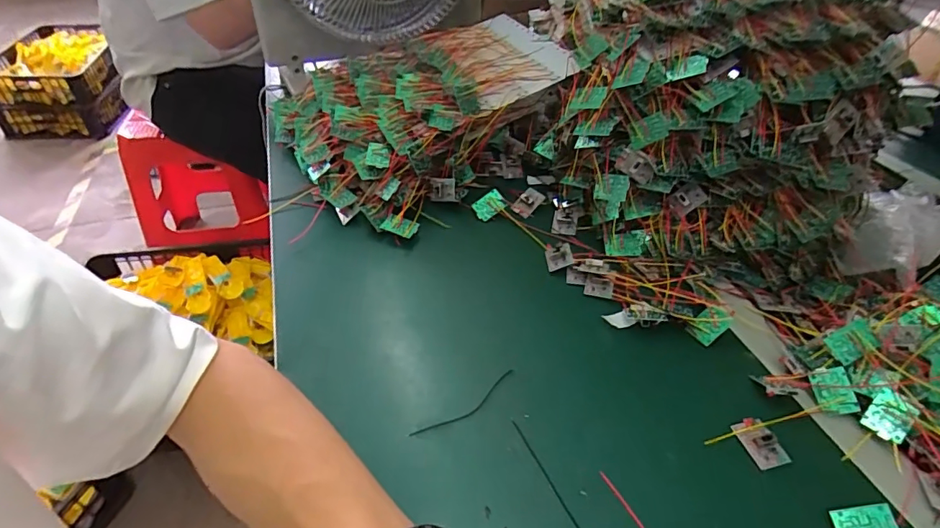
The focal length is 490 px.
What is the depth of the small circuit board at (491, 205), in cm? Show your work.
Opposite edges: (475, 215), (502, 196)
Actual size ≈ 3.8 cm
Apparent size = √((502 - 475)² + (215 - 196)²) = 33 px
Distance from the camera = focal length · actual size / apparent size = 490 · 3.8 / 33 = 56.4 cm
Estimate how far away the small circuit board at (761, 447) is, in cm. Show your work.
Opposite edges: (744, 418), (778, 467)
Actual size ≈ 4.4 cm
Apparent size = √((778 - 744)² + (467 - 418)²) = 60 px
Distance from the camera = focal length · actual size / apparent size = 490 · 4.4 / 60 = 35.9 cm
